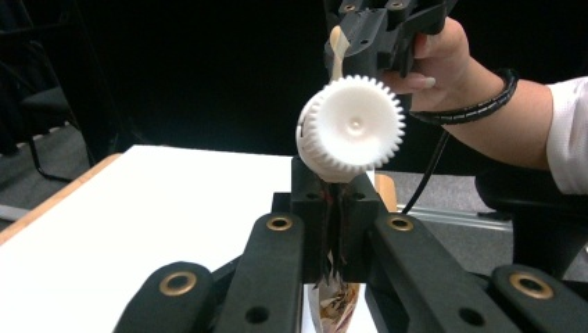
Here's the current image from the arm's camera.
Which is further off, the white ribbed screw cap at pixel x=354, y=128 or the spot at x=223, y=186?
I'd go with the spot at x=223, y=186.
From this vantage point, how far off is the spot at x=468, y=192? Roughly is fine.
About 149 centimeters.
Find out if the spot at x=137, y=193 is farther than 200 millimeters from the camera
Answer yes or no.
yes
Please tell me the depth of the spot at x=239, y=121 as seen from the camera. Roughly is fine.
132 centimeters, roughly.
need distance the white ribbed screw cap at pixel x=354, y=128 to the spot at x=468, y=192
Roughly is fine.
166 centimeters
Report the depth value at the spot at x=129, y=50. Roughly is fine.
The spot at x=129, y=50 sits about 124 centimeters away.
